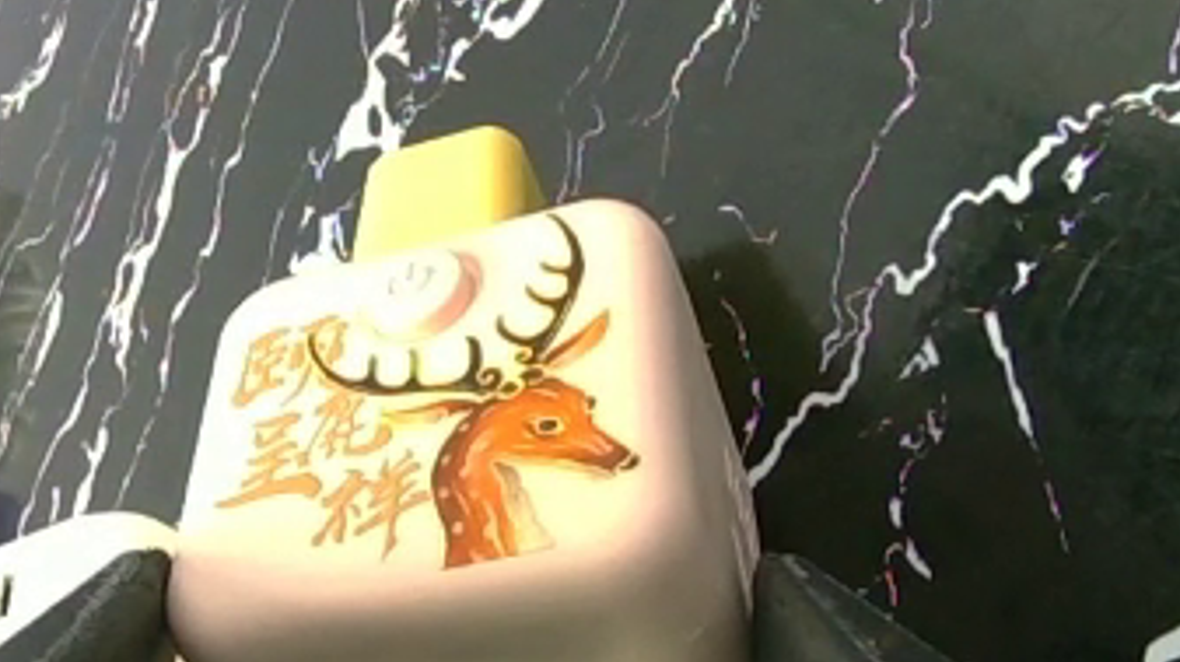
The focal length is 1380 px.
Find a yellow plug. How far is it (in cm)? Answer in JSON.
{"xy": [449, 197], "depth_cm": 18.6}
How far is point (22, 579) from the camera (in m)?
0.161
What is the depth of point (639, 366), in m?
0.138
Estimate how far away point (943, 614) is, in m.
0.168
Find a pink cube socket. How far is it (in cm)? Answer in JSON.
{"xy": [467, 565], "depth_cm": 12.9}
